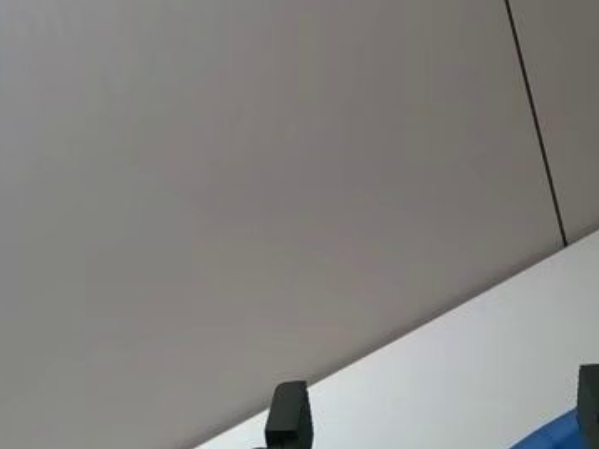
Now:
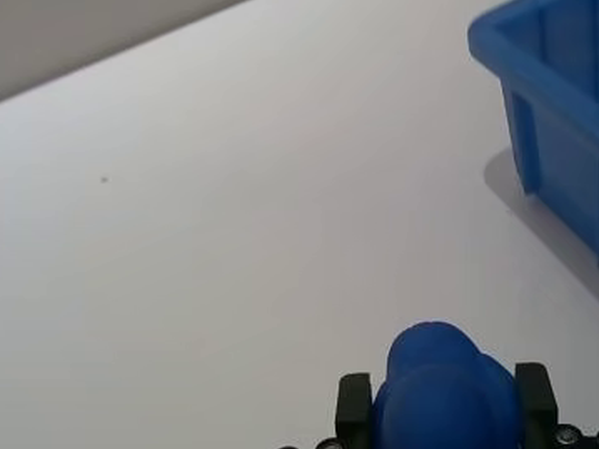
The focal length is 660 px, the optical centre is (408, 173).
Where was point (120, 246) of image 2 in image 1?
out of view
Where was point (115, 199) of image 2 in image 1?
out of view
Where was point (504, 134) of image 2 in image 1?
out of view
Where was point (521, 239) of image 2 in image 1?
out of view
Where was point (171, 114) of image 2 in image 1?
out of view
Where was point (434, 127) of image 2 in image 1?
out of view
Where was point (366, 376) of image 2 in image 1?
out of view
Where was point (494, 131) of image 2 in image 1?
out of view
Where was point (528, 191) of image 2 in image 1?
out of view
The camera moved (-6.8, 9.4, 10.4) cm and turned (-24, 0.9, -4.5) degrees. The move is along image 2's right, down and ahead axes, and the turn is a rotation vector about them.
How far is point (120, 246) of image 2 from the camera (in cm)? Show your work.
Same point in image 1: out of view, so can't triangulate
Depth ~ 28.3 cm
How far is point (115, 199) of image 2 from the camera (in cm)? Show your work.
Same point in image 1: out of view, so can't triangulate
Depth ~ 30.7 cm
